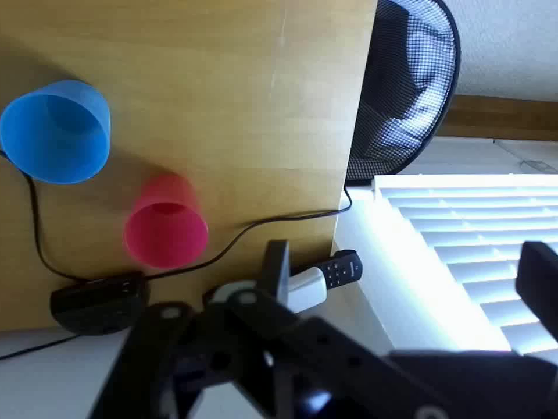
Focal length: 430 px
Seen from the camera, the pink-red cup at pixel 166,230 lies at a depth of 0.460 m.
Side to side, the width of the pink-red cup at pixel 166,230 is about 0.083 m.
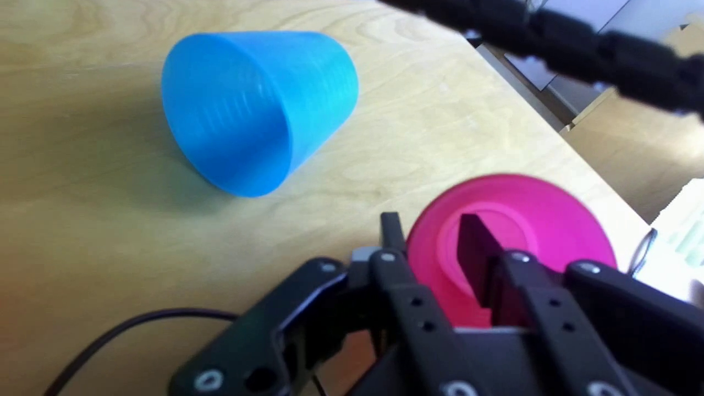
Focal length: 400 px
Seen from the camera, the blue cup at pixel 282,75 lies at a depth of 0.165 m.
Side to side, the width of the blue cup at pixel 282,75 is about 0.096 m.
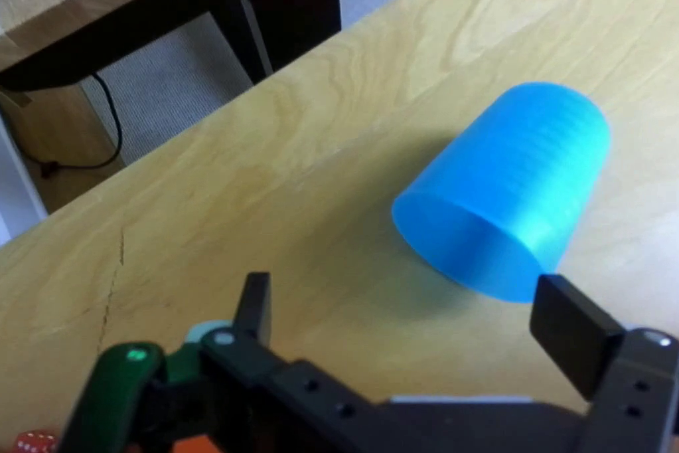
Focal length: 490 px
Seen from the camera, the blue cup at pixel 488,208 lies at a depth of 0.186 m.
